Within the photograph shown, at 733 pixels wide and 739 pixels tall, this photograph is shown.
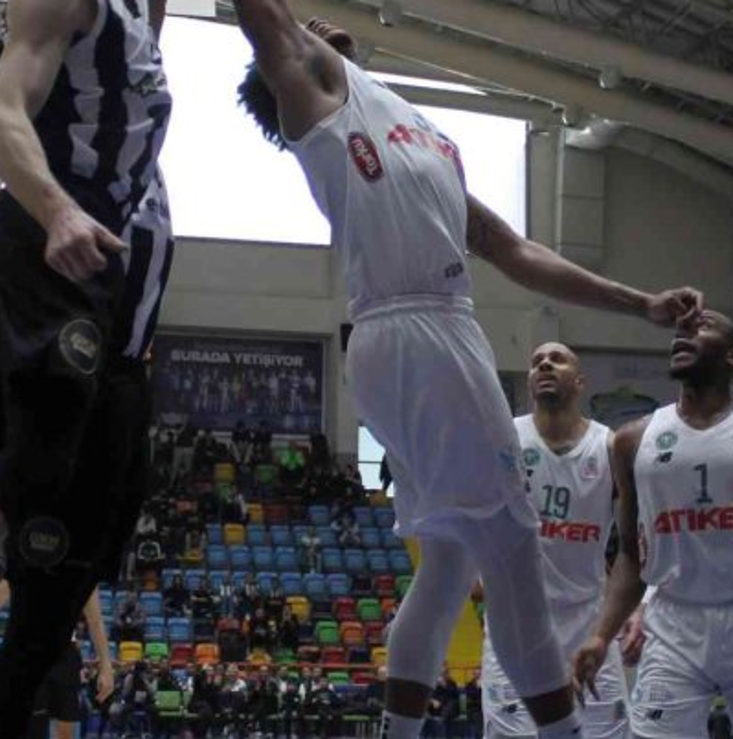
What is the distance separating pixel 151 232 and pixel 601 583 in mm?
3049

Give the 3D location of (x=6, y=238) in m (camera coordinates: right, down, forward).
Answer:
(-0.67, -0.24, 3.26)

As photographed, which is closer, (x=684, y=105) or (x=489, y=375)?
(x=489, y=375)

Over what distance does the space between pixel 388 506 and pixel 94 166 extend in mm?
29047

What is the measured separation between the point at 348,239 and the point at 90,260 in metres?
1.13

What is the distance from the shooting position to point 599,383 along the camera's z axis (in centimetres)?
3365

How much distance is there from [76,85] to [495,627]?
1459 millimetres

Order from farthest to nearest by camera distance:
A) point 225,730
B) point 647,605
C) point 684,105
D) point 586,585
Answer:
point 684,105, point 225,730, point 586,585, point 647,605

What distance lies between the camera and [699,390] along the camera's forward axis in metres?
5.14

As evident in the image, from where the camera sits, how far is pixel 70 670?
9092 mm

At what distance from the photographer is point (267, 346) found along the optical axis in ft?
108

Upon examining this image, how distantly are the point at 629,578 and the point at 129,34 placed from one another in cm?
259

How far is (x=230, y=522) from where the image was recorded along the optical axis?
30.2 meters

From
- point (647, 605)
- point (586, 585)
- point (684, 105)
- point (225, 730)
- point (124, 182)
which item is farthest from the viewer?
point (684, 105)

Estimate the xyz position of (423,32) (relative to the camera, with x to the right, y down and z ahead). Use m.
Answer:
(0.97, -5.75, 29.94)

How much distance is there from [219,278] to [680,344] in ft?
91.2

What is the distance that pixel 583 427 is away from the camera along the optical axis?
631 cm

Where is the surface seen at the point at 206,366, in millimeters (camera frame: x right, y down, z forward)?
(-2951, -57, 32650)

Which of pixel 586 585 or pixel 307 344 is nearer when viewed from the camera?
pixel 586 585

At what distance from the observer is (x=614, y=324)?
33.8m

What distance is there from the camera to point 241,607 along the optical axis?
26.7 meters

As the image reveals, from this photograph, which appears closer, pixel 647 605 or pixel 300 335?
pixel 647 605

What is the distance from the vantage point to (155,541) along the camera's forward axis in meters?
28.9
